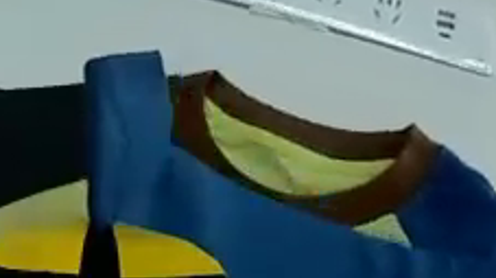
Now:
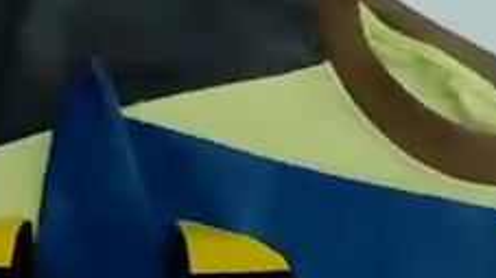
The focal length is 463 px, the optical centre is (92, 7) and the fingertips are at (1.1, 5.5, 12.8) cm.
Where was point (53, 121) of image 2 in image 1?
out of view
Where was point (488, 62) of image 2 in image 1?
[318, 134]
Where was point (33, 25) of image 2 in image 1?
out of view
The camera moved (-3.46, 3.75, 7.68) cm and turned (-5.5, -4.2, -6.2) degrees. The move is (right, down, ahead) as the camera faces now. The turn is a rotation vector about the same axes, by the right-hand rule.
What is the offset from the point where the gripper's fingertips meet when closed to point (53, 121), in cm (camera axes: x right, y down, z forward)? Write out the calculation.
Match in image 1: out of view, so can't triangulate
Depth ≈ 17.4 cm
Right of the camera = (x - centre x) * depth / focal length = (53 - 92) * 17.4 / 463 = -1.5 cm
Down from the camera = (y - centre y) * depth / focal length = (121 - 7) * 17.4 / 463 = 4.3 cm
From the fingertips = (right, down, depth) - fingertips = (-1.5, 4.3, 17.4) - (1.1, 5.5, 12.8) = (-2.6, -1.2, 4.6) cm
Between the fingers? no
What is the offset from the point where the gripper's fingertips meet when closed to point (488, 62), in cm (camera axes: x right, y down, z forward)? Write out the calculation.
Match in image 1: (318, 134)
Lens distortion: too large to triangulate
Depth ≈ 14.1 cm
Right of the camera ≈ 16.6 cm
Down from the camera ≈ 2.3 cm
From the fingertips = (right, down, depth) - fingertips = (16.6, 2.3, 14.1) - (1.1, 5.5, 12.8) = (15.5, -3.2, 1.3) cm
Between the fingers? no
